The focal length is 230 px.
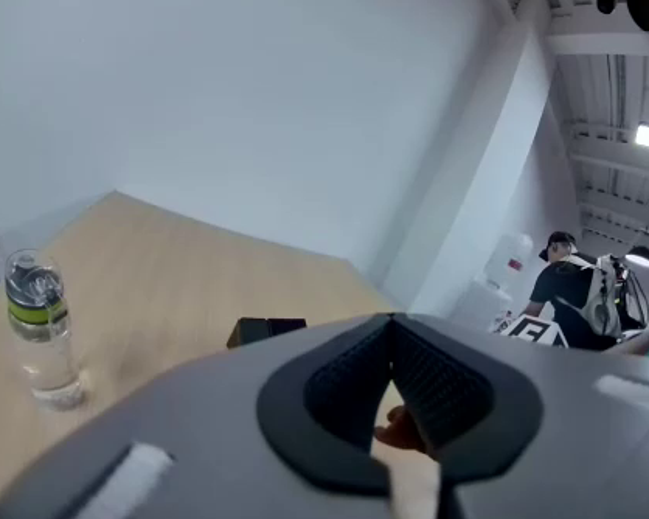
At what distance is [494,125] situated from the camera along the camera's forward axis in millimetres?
857

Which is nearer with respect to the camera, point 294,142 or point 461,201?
point 294,142

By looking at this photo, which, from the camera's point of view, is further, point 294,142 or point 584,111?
point 584,111

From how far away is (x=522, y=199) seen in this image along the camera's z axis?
1773 mm

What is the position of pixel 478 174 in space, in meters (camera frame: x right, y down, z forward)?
(0.772, -0.405, 0.956)

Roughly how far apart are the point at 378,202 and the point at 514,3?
1.757m

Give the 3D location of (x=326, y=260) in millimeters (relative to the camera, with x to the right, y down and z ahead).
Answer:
(9, 4, 1059)

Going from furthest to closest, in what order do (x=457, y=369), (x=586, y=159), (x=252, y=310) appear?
(x=586, y=159)
(x=252, y=310)
(x=457, y=369)

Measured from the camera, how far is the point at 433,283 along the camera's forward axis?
1.178 metres

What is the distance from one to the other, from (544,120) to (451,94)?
158.1 centimetres

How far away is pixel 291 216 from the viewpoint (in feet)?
3.176

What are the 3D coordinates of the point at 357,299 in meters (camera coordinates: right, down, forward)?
(0.115, 0.142, 0.843)

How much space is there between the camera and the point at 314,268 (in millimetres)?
939

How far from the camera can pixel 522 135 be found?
963mm

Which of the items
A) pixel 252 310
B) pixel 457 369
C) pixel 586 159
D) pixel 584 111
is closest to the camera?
pixel 457 369

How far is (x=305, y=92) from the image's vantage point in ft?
2.427

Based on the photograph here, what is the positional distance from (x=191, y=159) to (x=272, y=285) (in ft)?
1.661

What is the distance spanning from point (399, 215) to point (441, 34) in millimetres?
1009

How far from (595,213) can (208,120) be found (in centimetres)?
588.4

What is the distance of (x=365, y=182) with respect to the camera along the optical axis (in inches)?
40.09

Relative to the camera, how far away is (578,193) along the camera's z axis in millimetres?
2552

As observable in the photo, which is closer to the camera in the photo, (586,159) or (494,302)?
(494,302)

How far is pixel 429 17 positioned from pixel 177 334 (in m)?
1.494
